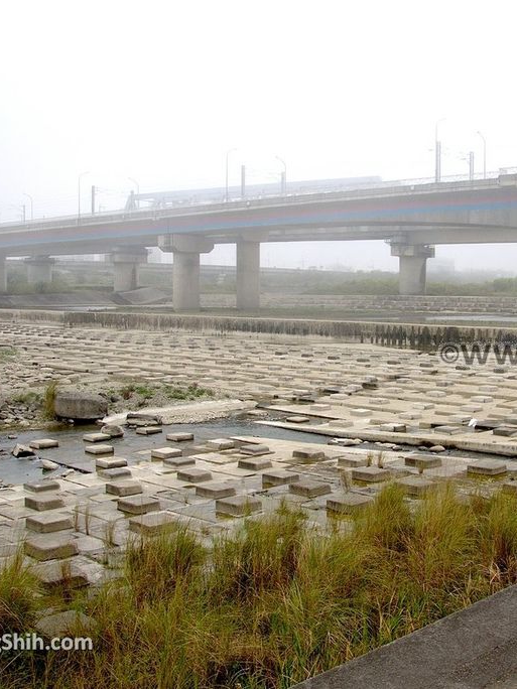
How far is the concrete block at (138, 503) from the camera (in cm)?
714.5
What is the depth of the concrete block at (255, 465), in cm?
903.9
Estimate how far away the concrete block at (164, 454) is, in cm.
950.8
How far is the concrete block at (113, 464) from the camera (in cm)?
904.7
